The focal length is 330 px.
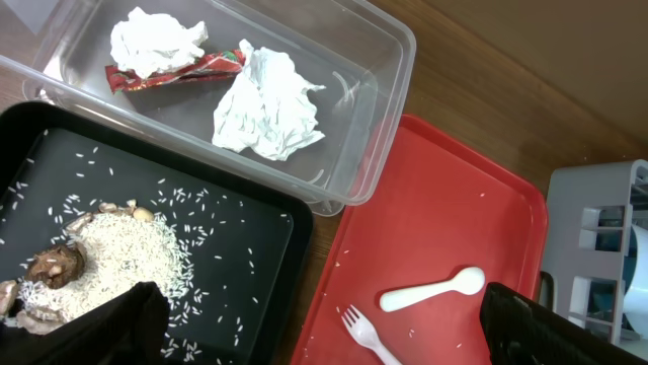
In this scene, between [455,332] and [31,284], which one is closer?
[31,284]

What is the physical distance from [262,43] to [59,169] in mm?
236

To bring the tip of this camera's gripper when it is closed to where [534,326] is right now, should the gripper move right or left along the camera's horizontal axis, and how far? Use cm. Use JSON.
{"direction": "right", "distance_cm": 4.7}

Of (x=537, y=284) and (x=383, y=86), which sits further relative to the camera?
(x=537, y=284)

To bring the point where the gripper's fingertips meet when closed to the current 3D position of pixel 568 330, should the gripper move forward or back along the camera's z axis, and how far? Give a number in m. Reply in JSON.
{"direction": "back", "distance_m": 0.030}

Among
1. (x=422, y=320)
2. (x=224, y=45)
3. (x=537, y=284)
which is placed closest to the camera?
(x=224, y=45)

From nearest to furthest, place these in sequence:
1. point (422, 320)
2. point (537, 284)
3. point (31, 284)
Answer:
point (31, 284) < point (422, 320) < point (537, 284)

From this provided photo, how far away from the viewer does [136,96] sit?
1.047 ft

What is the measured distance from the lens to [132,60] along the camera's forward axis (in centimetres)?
29.6

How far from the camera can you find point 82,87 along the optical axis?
12.07 inches

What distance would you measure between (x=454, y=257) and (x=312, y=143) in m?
0.234

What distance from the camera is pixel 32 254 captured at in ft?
0.904

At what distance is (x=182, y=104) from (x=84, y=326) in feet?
0.996

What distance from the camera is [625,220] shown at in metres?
0.395

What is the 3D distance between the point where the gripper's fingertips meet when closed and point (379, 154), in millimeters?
211

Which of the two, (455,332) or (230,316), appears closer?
(230,316)

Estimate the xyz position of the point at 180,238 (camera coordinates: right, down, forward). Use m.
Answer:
(-0.139, 0.053, 0.315)

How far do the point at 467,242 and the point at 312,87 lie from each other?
0.280 meters

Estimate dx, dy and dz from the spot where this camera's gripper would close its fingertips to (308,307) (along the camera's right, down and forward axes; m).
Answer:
(-0.016, 0.098, 0.254)

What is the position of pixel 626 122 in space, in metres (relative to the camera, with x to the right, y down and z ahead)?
(0.527, -0.107, 0.567)

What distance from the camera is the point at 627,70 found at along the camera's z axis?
472 millimetres

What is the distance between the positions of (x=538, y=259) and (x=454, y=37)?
337 millimetres

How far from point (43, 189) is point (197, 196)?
12.8 cm

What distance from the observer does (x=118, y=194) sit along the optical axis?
0.303m

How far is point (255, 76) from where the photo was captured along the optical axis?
0.346 meters

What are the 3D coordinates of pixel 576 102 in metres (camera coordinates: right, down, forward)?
(0.428, -0.137, 0.551)

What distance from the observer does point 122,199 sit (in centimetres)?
30.4
